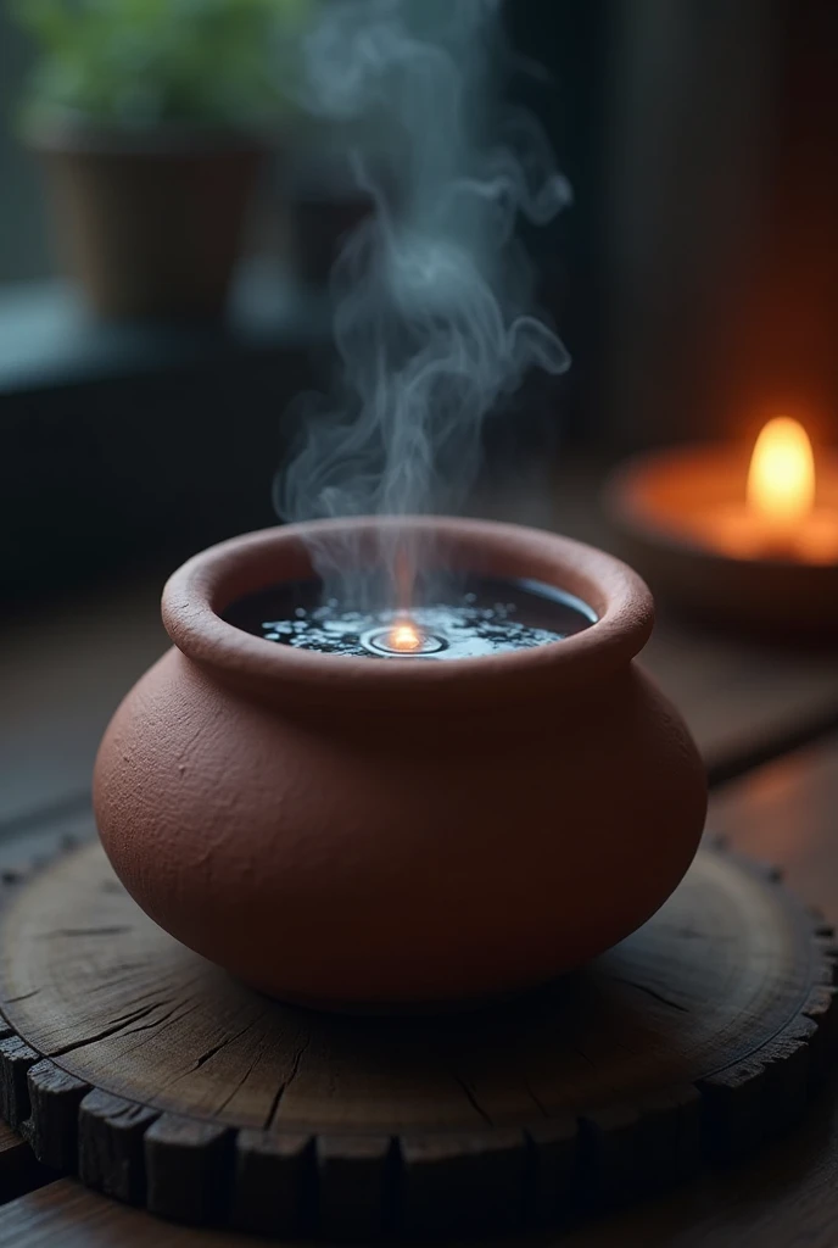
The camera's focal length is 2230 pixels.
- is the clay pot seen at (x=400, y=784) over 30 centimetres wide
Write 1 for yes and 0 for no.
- 0
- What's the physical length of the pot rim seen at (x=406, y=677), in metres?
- Best guess, 0.105 metres.
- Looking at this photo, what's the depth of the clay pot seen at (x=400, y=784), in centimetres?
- About 46.5 centimetres from the camera.
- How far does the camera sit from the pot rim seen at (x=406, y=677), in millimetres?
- I'd estimate 458 millimetres.
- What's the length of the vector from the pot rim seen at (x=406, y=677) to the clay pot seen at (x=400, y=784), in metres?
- Looks like 0.024 metres.
